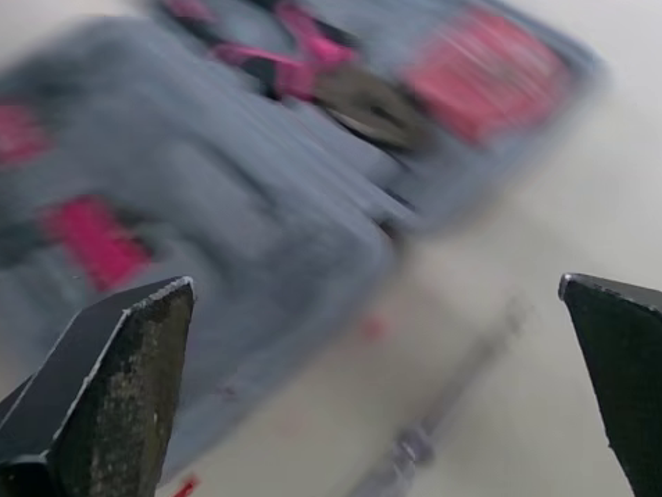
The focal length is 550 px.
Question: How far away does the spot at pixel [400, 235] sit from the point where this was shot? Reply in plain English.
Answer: The camera is 20.5 cm from the spot at pixel [400, 235].

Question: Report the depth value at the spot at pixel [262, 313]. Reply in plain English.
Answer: Estimated at 19.2 cm.

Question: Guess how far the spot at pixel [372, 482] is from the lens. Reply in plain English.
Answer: Maybe 17.2 cm.

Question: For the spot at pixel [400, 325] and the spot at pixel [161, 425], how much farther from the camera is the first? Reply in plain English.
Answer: It's 11.9 cm farther away.

